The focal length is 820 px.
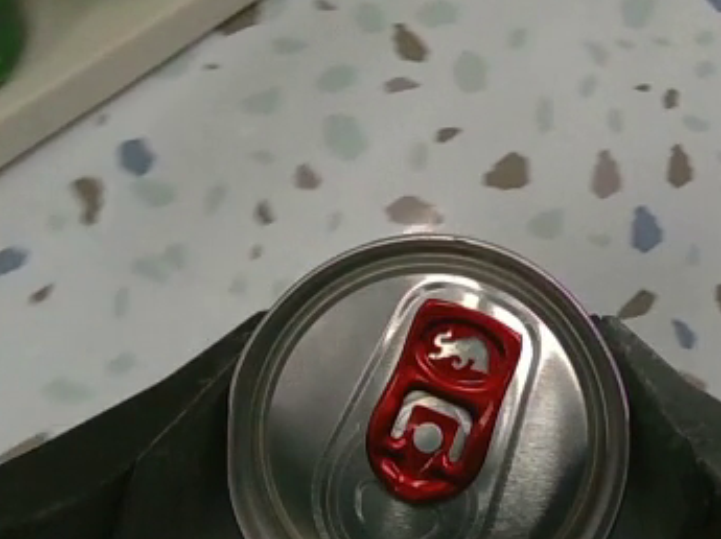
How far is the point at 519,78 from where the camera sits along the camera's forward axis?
1.059ft

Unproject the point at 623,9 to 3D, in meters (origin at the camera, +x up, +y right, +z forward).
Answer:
(0.113, 0.114, 0.333)

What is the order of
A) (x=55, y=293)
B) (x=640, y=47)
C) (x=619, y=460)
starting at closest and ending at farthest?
(x=619, y=460), (x=55, y=293), (x=640, y=47)

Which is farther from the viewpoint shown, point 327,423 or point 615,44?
point 615,44

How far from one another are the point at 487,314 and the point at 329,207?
20.4 centimetres

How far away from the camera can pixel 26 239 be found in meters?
0.304

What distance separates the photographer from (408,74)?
323 mm

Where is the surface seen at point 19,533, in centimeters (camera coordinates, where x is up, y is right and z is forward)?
(-1.9, -2.4, 6.5)

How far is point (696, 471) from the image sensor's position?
0.077m

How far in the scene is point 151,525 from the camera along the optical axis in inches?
3.46

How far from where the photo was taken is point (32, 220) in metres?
0.306

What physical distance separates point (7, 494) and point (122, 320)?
0.219 m

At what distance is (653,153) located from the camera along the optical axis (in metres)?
0.311

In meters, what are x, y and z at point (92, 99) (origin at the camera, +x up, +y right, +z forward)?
(0.063, -0.096, 0.310)

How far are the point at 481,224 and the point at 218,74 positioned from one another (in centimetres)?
11.9

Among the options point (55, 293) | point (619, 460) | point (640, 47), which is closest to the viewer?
point (619, 460)

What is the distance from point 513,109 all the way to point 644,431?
0.239 m

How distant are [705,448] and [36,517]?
63 mm

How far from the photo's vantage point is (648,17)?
332 millimetres

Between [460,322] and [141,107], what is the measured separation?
0.245m

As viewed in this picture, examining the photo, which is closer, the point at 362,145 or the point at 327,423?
the point at 327,423

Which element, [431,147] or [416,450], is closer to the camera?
[416,450]

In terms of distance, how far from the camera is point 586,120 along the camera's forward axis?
0.316m
